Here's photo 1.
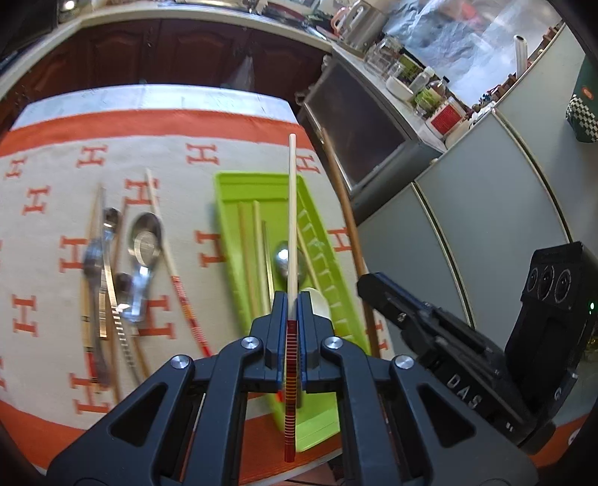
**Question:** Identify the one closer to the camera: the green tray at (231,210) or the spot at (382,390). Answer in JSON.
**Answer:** {"result": "spot at (382,390)"}

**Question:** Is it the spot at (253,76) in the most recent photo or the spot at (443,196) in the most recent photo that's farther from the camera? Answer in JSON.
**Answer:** {"result": "spot at (253,76) in the most recent photo"}

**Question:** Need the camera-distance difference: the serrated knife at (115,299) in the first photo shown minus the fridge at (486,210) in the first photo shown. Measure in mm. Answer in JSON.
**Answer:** {"result_mm": -237}

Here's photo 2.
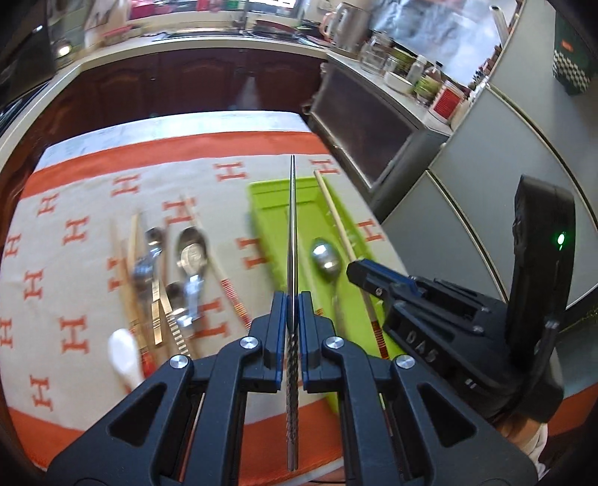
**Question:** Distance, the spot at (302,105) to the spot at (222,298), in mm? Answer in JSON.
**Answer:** {"result_mm": 1100}

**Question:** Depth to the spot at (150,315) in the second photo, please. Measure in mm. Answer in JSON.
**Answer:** {"result_mm": 201}

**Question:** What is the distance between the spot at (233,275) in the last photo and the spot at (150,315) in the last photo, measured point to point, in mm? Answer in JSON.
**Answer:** {"result_mm": 109}

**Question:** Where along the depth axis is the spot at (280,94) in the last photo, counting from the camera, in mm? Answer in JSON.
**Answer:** {"result_mm": 953}

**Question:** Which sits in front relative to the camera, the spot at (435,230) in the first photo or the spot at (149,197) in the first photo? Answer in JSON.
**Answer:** {"result": "spot at (149,197) in the first photo"}

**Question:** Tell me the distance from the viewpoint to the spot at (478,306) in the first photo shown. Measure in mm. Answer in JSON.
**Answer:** {"result_mm": 420}

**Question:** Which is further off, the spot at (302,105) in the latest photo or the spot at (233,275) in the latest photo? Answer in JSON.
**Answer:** {"result": "spot at (302,105) in the latest photo"}

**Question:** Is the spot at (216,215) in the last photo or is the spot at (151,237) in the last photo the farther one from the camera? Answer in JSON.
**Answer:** {"result": "spot at (216,215) in the last photo"}

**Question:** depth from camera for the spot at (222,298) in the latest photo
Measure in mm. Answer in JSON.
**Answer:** {"result_mm": 241}

